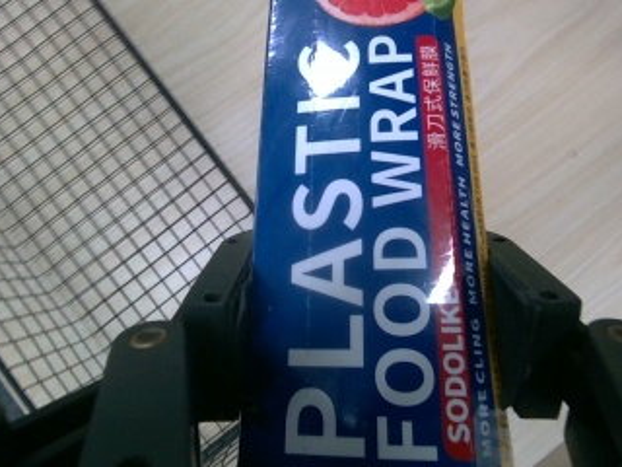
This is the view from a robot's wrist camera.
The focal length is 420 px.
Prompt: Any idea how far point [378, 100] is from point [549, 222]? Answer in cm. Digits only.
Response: 25.2

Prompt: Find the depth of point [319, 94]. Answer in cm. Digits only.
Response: 9.1

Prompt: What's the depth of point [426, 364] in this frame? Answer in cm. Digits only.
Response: 7.3

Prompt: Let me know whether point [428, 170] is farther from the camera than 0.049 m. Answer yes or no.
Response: Yes.

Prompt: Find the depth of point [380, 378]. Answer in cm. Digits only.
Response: 7.3

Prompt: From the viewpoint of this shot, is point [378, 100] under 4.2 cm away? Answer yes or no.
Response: No.

